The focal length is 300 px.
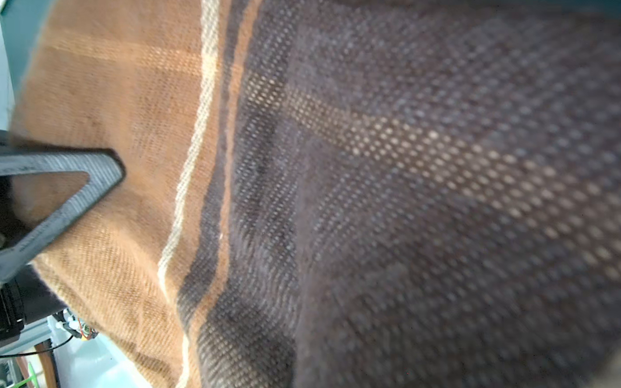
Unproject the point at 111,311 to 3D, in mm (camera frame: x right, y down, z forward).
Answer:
(-105, 57, 163)

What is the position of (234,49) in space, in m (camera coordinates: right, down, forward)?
(-0.025, -0.044, 0.097)

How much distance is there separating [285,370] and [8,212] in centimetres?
15.6

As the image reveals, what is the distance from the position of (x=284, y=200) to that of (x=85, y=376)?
595 mm

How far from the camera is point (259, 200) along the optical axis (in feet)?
0.338

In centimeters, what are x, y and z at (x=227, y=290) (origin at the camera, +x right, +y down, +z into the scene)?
(-3.1, 3.4, 11.7)

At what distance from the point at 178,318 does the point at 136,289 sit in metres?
0.036

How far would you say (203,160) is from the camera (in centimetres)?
11.8

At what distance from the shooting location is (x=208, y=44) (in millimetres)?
103

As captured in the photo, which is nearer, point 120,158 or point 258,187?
point 258,187

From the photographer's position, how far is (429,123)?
65 millimetres

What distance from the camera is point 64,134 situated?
0.159 m

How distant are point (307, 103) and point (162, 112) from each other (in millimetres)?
76

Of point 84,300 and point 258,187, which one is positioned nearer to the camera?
point 258,187

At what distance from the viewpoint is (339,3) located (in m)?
0.074

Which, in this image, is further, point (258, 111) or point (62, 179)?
point (62, 179)

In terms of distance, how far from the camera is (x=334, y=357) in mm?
64

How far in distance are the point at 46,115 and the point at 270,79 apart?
14.8 centimetres

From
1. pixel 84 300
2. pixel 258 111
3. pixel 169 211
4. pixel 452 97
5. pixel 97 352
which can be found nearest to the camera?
pixel 452 97

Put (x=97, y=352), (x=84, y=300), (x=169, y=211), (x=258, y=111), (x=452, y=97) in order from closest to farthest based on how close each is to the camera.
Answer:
(x=452, y=97) < (x=258, y=111) < (x=169, y=211) < (x=84, y=300) < (x=97, y=352)

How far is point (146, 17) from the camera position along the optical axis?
12.1 cm

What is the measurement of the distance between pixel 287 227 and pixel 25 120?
0.554 feet

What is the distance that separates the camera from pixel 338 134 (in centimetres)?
7.8
